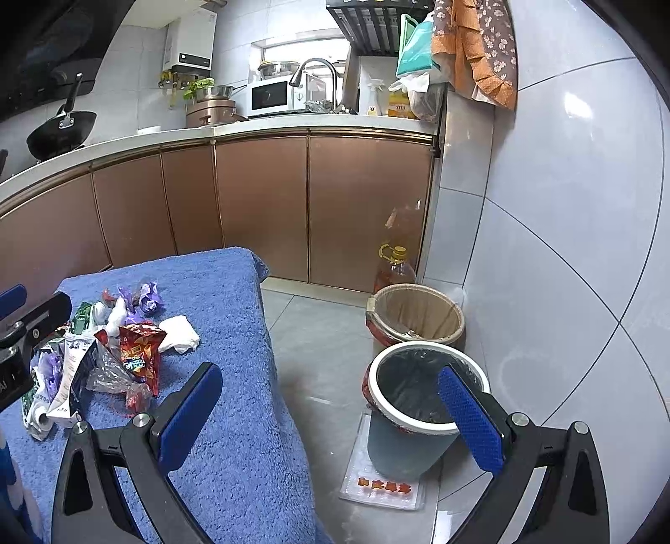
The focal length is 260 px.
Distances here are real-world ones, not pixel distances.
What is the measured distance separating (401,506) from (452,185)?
85.5 cm

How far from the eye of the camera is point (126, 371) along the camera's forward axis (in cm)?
20.9

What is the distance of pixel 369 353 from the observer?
3.042 feet

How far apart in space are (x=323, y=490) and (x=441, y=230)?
2.591ft

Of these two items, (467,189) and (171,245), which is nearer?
(467,189)

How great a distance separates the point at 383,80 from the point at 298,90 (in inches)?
18.64

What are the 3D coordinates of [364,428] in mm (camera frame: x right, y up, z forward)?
(96, -392, 661)

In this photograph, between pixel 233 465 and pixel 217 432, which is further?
pixel 217 432

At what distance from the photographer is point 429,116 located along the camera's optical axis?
59.2 cm

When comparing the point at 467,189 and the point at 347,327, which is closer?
the point at 467,189

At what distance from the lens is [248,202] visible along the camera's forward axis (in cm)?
102.9

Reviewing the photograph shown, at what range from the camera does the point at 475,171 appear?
58.7cm

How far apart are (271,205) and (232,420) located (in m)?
0.94

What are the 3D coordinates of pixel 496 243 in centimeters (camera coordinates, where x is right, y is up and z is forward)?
(40.3, 11.6, 52.7)

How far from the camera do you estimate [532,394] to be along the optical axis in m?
0.28

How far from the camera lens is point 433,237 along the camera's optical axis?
0.73 m

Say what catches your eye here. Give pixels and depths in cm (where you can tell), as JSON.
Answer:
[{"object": "clear tray", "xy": [383, 486]}, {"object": "oil bottle", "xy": [396, 268], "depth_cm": 89.6}, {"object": "black liner", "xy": [423, 402], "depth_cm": 56.8}, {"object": "tan liner", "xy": [419, 314], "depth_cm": 83.0}, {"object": "white tissue", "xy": [180, 335], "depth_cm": 29.1}]

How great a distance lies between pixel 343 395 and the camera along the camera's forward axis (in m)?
0.77
